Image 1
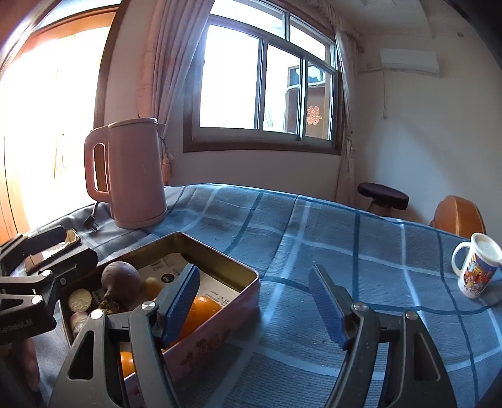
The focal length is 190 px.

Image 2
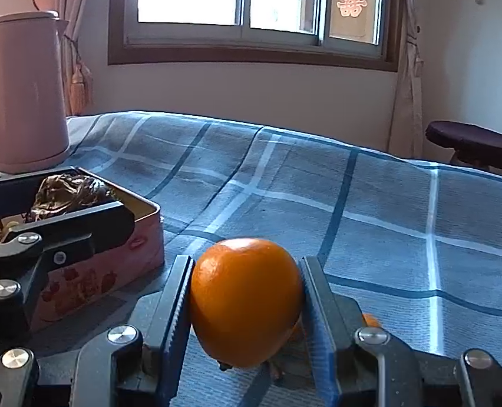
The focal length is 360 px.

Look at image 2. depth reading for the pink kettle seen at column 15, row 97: 40.9 cm
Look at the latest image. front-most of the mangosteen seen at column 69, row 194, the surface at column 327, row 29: The mangosteen seen at column 69, row 194
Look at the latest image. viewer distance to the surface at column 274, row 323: 9.5 cm
